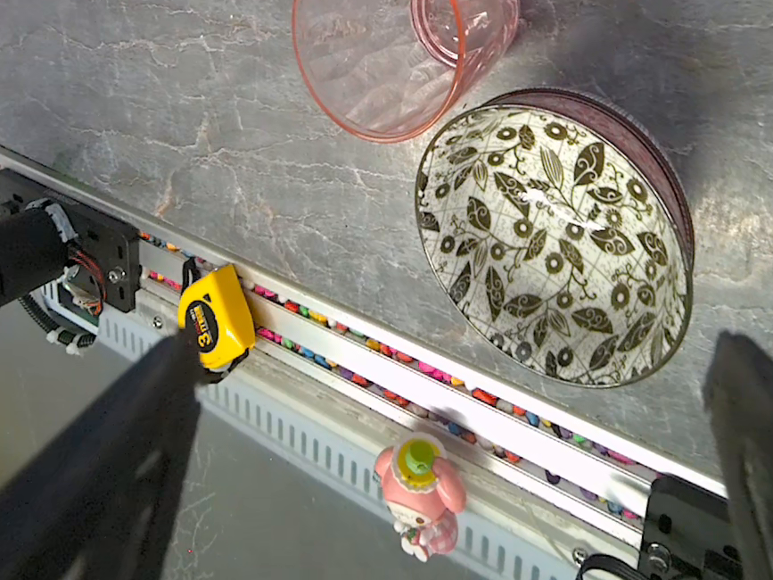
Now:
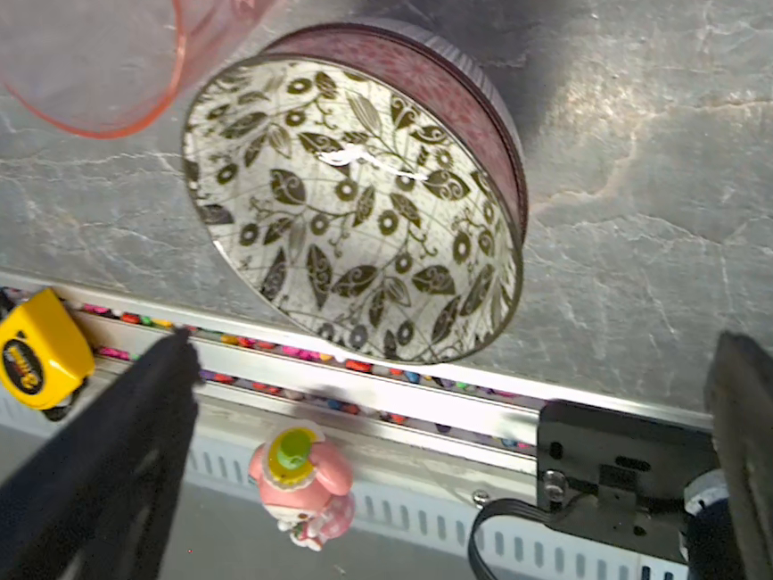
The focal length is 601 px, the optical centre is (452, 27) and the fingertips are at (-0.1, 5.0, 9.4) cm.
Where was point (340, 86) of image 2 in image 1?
[537, 140]
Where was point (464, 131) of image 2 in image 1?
[658, 196]
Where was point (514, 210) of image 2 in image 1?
[689, 264]
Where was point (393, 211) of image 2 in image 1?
[560, 254]
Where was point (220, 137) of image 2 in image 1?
[446, 161]
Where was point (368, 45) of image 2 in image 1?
[587, 111]
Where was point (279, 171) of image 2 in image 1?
[474, 199]
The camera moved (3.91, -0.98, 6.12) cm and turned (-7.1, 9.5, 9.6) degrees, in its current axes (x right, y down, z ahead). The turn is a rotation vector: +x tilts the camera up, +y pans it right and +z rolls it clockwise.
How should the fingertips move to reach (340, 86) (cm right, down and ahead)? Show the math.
In image 1: (537, 140)
Lens distortion: small
Corrected for the turn = (537, 140) rotated by (7.1, -9.5, -9.6) degrees = (448, 57)
Shift in x = 448 - 340 = 108 px
Pixels from centre = 448 - 452 = -4 px
Depth = (focal length · move right - pixels from centre · move ahead) / shift = (601 · 3.91 - (-4) · 6.12) / 108 = (2349.91 - (-24.48)) / 108 = 2374.39 / 108 = 22.0 cm
Right of the camera ≈ -4.1 cm
Down from the camera ≈ 2.0 cm
From the fingertips = (right, down, depth) - fingertips = (-4.1, 2.0, 22.0) - (-0.1, 5.0, 9.4) = (-4.0, -3.0, 12.6) cm
Between the fingers? no
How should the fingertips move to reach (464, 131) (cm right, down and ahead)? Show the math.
In image 1: (658, 196)
Lens distortion: small
Corrected for the turn = (658, 196) rotated by (7.1, -9.5, -9.6) degrees = (566, 87)
Shift in x = 566 - 464 = 102 px
Pixels from centre = 566 - 452 = 114 px
Depth = (focal length · move right - pixels from centre · move ahead) / shift = (601 · 3.91 - 114 · 6.12) / 102 = (2349.91 - 697.68) / 102 = 1652.23 / 102 = 16.2 cm
Right of the camera ≈ 0.3 cm
Down from the camera ≈ 2.6 cm
From the fingertips = (right, down, depth) - fingertips = (0.3, 2.6, 16.2) - (-0.1, 5.0, 9.4) = (0.4, -2.4, 6.8) cm
Between the fingers? no
